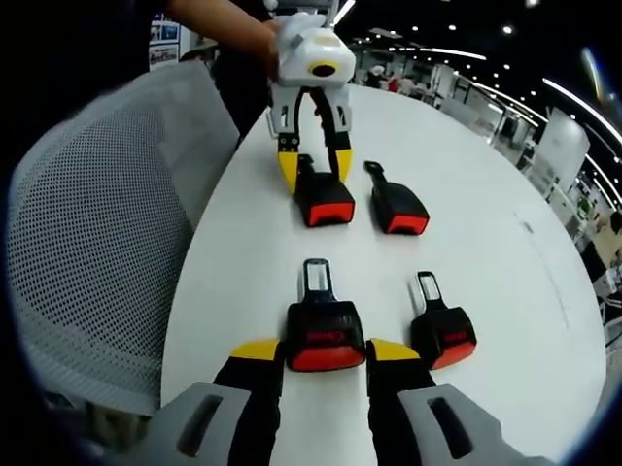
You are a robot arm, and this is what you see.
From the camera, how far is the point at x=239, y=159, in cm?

30.4

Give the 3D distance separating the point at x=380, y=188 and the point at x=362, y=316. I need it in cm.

14.9

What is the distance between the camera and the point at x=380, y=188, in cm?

23.3

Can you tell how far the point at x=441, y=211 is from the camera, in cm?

26.7

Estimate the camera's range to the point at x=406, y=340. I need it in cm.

14.8

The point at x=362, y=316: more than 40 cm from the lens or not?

no

